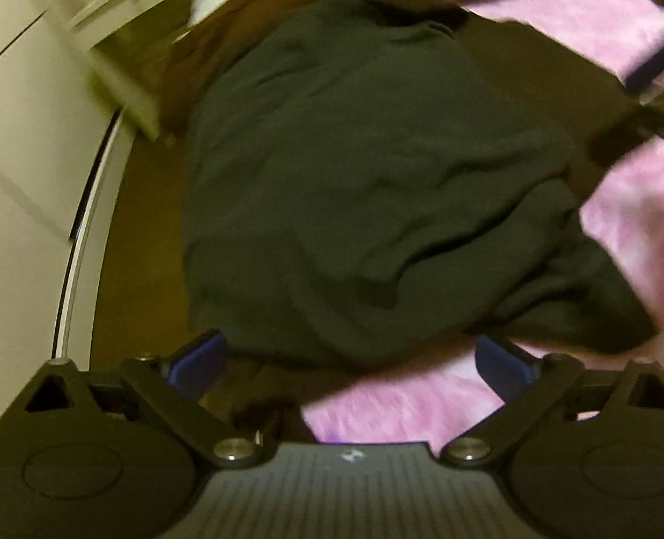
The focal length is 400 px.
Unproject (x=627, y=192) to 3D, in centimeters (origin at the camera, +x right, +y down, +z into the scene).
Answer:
(23.3, -5.9, 25.1)

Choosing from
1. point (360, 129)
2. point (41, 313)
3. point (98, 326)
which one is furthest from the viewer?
point (98, 326)

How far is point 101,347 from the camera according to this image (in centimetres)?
102.3

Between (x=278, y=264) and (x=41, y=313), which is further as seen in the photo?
(x=41, y=313)

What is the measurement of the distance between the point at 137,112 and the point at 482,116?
1.340m

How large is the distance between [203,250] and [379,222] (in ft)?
0.446

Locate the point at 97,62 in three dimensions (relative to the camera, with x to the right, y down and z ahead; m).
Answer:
(-0.798, -0.674, 1.045)

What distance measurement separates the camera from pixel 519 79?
12.80 inches

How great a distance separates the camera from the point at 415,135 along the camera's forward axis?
0.275 m

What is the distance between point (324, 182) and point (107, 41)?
4.260ft

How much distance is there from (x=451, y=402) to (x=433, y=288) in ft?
0.234

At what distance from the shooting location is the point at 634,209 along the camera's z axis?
24.3 centimetres

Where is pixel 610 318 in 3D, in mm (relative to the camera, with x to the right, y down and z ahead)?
(173, 33, 207)

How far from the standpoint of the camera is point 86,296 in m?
1.056

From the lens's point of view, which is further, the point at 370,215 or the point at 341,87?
the point at 341,87

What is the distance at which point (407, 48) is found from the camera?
1.099 ft

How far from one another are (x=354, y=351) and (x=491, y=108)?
0.214 metres

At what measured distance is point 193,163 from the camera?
1.165ft

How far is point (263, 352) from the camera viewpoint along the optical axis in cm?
24.9

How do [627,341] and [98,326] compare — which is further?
[98,326]

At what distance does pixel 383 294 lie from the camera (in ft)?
0.762

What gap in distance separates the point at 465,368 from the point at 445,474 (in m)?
0.192

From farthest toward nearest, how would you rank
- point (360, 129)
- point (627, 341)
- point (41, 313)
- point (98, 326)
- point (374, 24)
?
1. point (98, 326)
2. point (41, 313)
3. point (374, 24)
4. point (360, 129)
5. point (627, 341)
